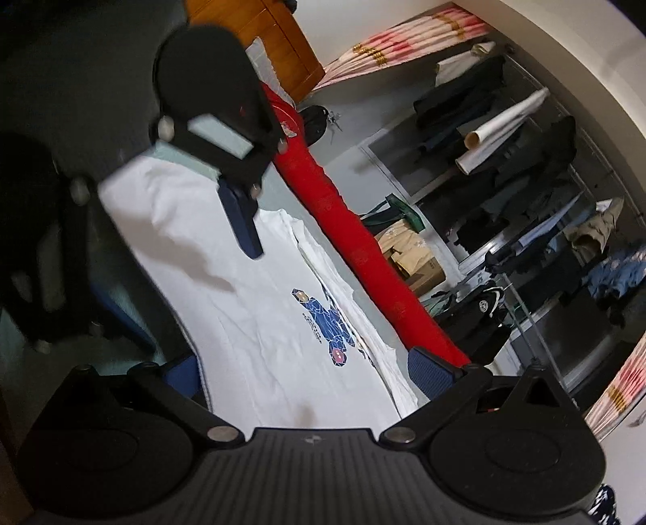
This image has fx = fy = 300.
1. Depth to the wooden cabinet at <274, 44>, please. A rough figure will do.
121 centimetres.
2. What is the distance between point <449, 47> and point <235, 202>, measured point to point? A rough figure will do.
229 centimetres.
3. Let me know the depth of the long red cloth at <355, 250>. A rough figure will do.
87 centimetres.
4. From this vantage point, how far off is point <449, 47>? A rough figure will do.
147 centimetres.
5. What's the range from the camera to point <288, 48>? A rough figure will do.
128 centimetres.
